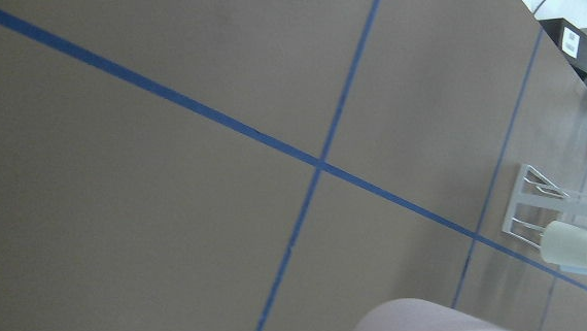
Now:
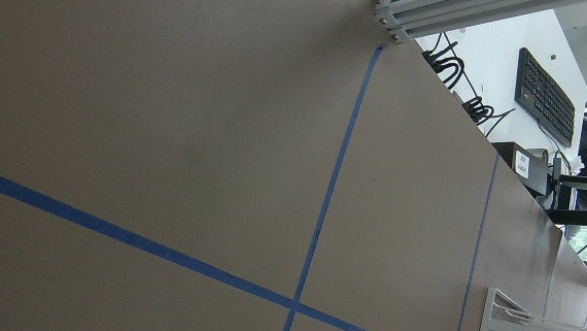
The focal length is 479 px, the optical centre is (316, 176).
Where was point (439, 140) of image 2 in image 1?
[474, 10]
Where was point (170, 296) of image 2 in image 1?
[204, 146]
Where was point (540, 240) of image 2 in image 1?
[582, 122]
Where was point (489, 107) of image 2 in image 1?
out of view
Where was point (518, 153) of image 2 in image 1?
[567, 30]
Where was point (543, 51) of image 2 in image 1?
out of view
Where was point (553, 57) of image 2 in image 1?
out of view
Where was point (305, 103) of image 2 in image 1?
out of view
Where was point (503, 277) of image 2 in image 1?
[537, 156]
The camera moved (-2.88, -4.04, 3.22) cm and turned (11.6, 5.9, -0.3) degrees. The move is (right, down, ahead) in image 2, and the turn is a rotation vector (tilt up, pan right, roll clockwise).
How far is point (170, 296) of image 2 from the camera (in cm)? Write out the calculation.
In image 1: (204, 146)
Lens distortion: small
With the camera's turn undone = (204, 146) rotated by (-11.6, -5.9, 0.3) degrees = (149, 243)
Disparity in y = 243 − 296 = -53 px
Pixels from centre = 243 − 176 = 67 px
Depth = (focal length × move down − pixels from centre × move ahead) / disparity = (479 × (-4.04) − 67 × 3.22) / (-53) = (-1935.16 − 215.74) / (-53) = -2150.9 / (-53) = 40.6 cm
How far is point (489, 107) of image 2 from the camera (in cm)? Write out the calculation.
In image 1: out of view, so can't triangulate
Depth by eye ≈ 94.7 cm
